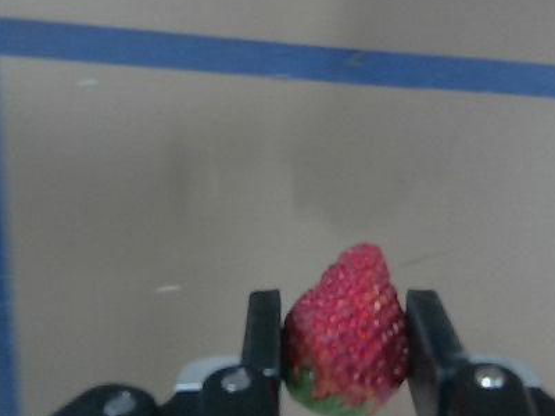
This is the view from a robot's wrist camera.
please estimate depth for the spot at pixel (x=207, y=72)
Looks like 175 millimeters.
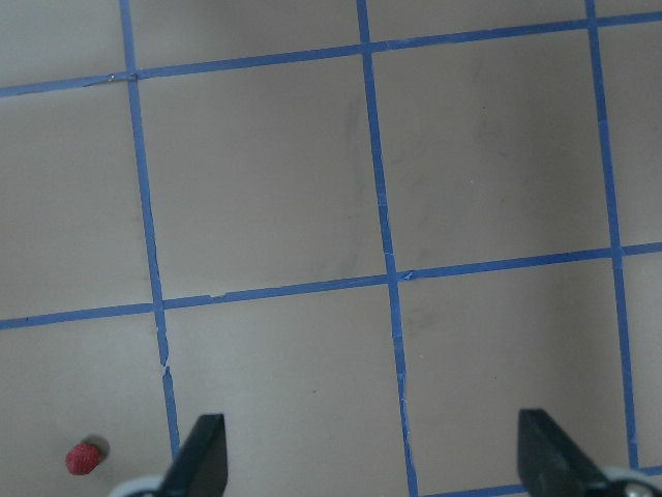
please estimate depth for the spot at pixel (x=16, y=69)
Looks like 487 millimeters.
